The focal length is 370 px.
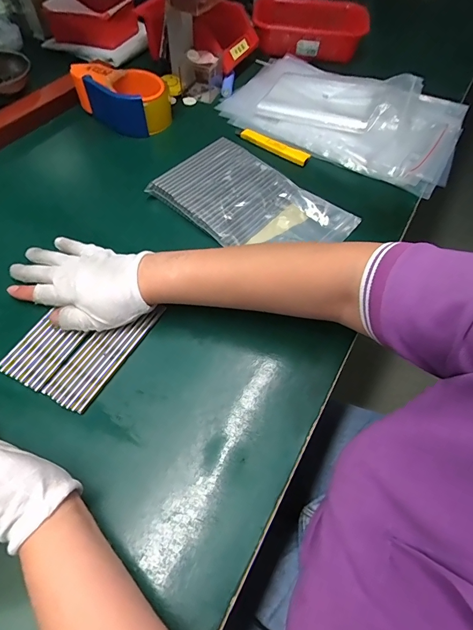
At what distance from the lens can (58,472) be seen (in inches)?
10.57

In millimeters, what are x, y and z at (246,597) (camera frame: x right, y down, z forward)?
(12, 351, 457)

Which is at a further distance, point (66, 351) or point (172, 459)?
point (66, 351)

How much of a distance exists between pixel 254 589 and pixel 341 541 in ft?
0.885

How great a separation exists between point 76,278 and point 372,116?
1.563ft

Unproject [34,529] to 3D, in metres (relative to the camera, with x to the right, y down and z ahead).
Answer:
(-0.132, 0.140, 0.240)

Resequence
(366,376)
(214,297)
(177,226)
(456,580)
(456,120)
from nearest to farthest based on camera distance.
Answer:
1. (456,580)
2. (214,297)
3. (177,226)
4. (456,120)
5. (366,376)

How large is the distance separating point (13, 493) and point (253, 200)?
1.292 ft

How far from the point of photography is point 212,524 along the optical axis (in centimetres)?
29.8

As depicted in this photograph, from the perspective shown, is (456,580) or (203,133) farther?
(203,133)

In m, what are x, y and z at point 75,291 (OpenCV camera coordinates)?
(-0.162, -0.023, 0.370)

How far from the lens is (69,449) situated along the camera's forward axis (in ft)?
1.076

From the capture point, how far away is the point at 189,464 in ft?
1.057

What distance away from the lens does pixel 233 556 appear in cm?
28.7

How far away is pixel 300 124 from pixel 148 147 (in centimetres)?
25.6

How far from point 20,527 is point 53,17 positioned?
814mm

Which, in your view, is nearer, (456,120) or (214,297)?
(214,297)

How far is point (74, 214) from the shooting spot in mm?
488

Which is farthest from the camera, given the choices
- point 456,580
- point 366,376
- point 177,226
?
point 366,376

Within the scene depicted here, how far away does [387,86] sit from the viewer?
1.924ft

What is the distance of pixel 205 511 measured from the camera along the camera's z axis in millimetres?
303

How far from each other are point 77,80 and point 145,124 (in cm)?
11.8

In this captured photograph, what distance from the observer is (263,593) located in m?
0.452
